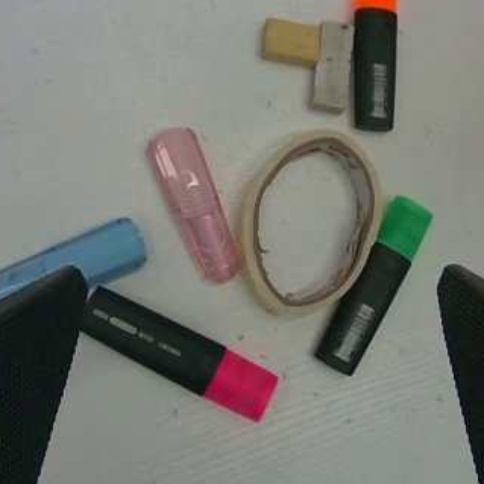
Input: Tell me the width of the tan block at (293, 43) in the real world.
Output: 0.024 m
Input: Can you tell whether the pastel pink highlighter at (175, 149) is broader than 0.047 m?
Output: No
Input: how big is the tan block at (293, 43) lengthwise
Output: 0.034 m
